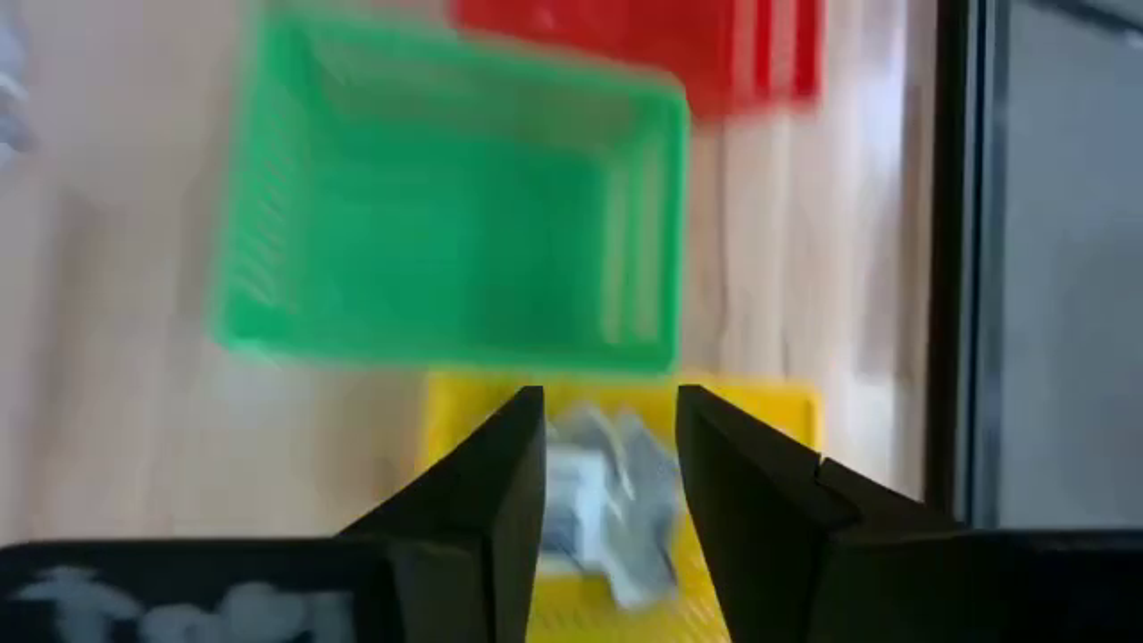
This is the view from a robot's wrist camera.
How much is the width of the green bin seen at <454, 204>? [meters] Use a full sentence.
The true width of the green bin seen at <454, 204> is 0.152 m.

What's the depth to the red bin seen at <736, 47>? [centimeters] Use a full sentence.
The red bin seen at <736, 47> lies at roughly 27.8 cm from the camera.

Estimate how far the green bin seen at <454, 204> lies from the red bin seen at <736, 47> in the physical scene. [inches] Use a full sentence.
A string stretched from the red bin seen at <736, 47> to the green bin seen at <454, 204> would measure 6.1 in.

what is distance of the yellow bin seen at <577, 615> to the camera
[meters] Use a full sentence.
In camera coordinates, the yellow bin seen at <577, 615> has a depth of 0.255 m.

